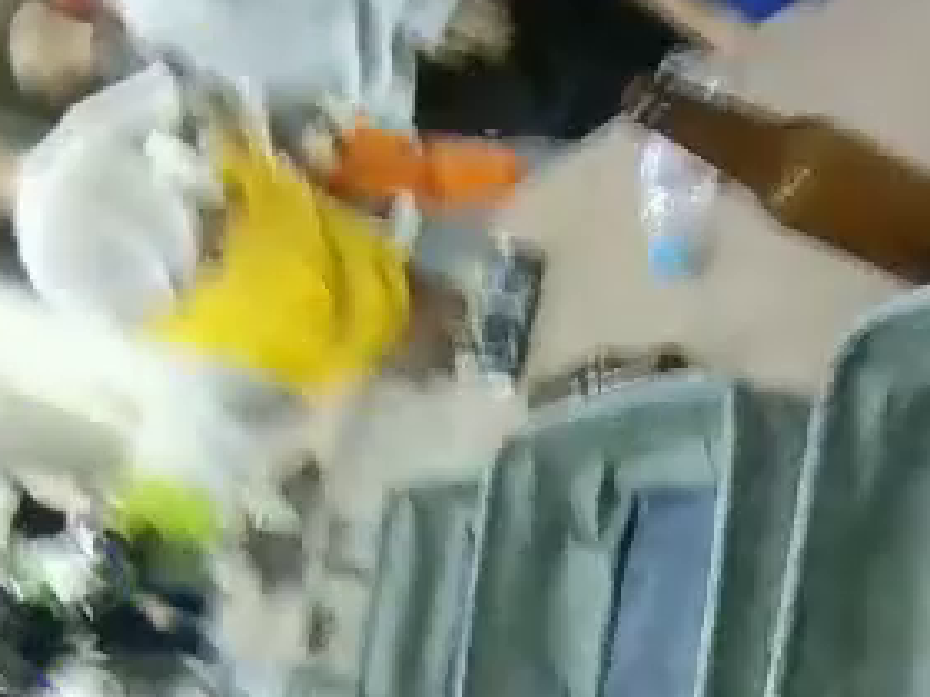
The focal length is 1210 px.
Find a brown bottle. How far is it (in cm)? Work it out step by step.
Position in the image: (825, 180)
Edges: (788, 227), (839, 126)
Size in the image = √((839 - 788)² + (227 - 126)²) = 113 px
Real size ≈ 5.1 cm
Distance from the camera = focal length · real size / size in the image = 1210 · 5.1 / 113 = 54.6 cm
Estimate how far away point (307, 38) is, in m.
1.39
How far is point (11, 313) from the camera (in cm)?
572.5
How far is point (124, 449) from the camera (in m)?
5.90
